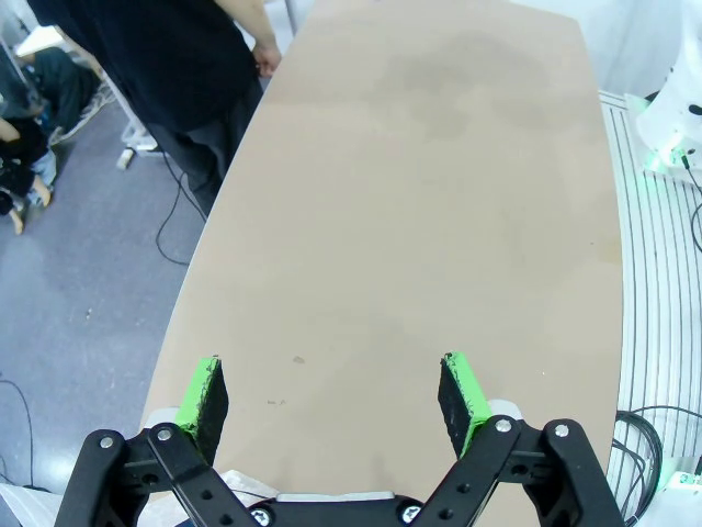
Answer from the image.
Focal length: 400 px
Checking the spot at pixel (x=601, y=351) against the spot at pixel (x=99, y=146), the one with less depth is the spot at pixel (x=601, y=351).
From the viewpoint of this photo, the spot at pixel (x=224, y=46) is twenty-nine inches away.
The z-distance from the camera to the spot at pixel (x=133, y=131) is seventy-three inches.
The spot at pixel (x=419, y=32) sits twenty-six inches from the camera.
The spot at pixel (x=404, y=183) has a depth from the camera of twenty-one inches.
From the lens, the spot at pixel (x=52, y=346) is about fifty-eight inches away.
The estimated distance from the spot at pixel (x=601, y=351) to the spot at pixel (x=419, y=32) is twenty-five inches.
